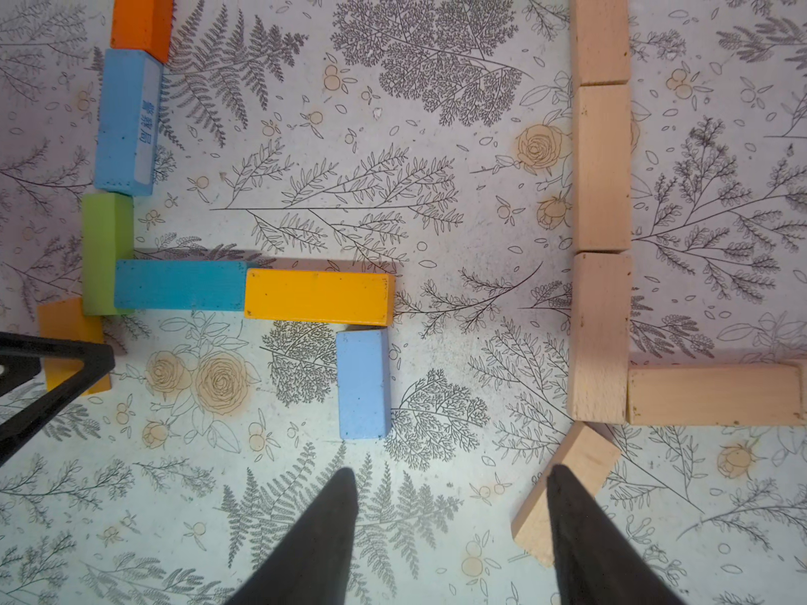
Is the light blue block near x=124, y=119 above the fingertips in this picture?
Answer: Yes.
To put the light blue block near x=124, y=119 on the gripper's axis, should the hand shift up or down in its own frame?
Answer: Up.
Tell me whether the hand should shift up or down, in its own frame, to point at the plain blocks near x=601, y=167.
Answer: Up.
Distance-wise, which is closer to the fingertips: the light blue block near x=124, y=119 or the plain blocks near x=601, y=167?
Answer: The plain blocks.
